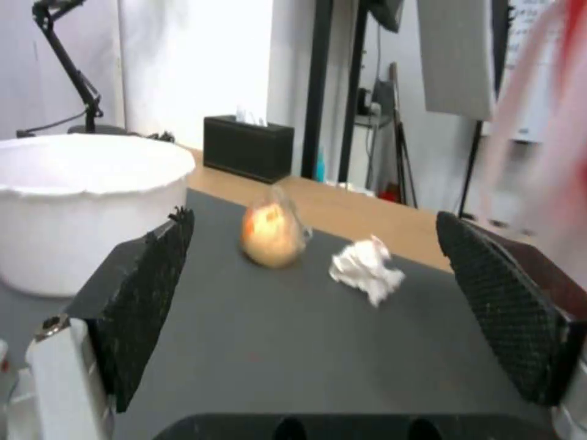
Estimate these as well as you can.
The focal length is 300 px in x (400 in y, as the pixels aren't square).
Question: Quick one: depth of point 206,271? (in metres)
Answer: 0.375 m, roughly.

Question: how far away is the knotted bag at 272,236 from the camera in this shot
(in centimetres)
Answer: That's 38.5 cm.

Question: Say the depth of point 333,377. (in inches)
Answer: Its depth is about 10.5 in.

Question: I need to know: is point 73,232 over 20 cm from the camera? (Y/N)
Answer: Y

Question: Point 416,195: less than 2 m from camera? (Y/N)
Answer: N

